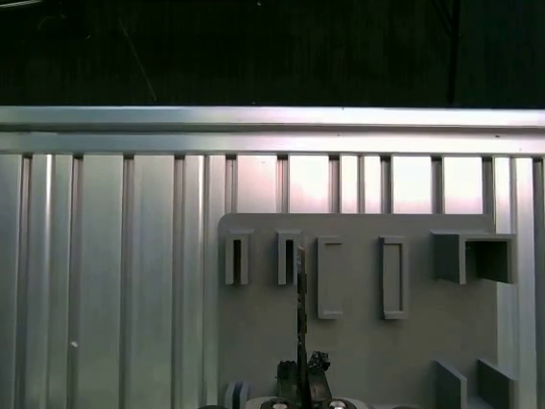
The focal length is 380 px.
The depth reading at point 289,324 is 28 cm.
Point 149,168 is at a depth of 29 cm.
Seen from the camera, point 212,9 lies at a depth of 112 cm.
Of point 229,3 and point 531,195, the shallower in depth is point 531,195.
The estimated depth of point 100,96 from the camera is 111 cm.
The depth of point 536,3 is 113 cm.
